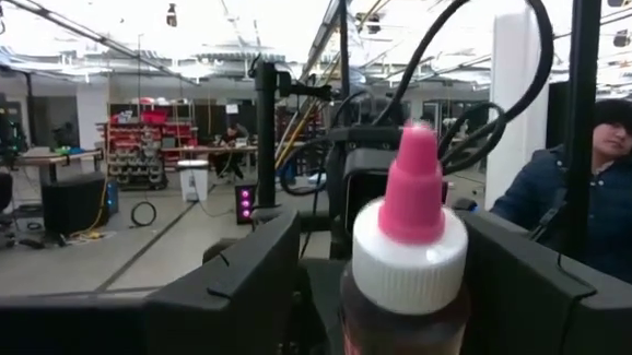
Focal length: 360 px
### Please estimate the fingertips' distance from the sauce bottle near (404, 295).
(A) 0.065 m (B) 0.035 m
B

